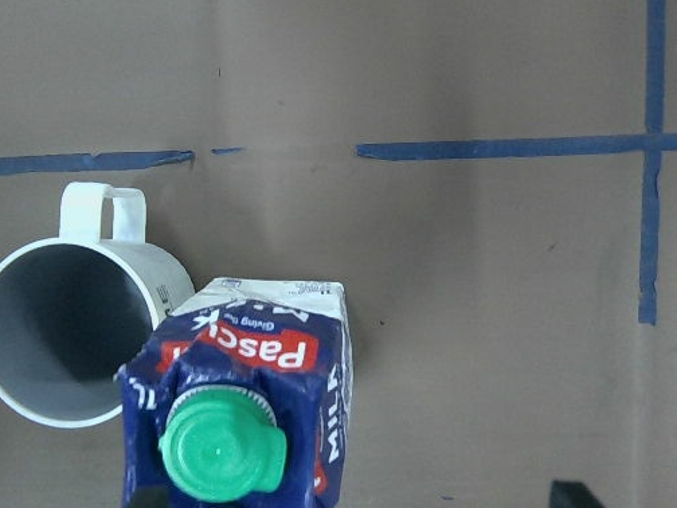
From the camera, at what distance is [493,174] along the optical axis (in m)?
0.36

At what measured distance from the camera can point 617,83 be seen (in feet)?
1.18

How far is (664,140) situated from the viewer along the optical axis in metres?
0.36

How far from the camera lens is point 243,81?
35.3cm

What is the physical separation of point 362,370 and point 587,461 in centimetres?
14.6

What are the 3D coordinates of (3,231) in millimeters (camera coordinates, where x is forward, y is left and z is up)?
(356, 196, 13)

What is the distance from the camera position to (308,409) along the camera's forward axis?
17.8 cm

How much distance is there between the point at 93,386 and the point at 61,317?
44 mm

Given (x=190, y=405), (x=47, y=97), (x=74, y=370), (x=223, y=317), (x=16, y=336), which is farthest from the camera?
(x=47, y=97)

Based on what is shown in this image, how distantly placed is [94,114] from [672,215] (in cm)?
33.6

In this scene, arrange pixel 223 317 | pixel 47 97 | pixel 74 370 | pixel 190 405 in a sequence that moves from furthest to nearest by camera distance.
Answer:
pixel 47 97 → pixel 74 370 → pixel 223 317 → pixel 190 405

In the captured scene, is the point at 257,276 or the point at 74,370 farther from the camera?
the point at 257,276

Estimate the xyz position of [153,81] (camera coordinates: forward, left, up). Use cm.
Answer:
(35.2, 10.5, 9.8)

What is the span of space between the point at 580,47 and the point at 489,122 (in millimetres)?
65

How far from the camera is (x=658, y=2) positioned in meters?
0.36

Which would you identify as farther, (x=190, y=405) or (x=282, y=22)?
(x=282, y=22)

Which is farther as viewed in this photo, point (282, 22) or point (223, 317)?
point (282, 22)

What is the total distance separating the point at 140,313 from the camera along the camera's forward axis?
0.36 metres

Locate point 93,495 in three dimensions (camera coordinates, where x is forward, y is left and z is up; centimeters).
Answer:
(36.9, 14.9, -14.7)

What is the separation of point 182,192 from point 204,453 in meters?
0.22

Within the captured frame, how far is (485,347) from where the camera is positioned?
367 millimetres

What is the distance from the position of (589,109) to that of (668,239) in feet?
0.29

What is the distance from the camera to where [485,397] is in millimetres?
369
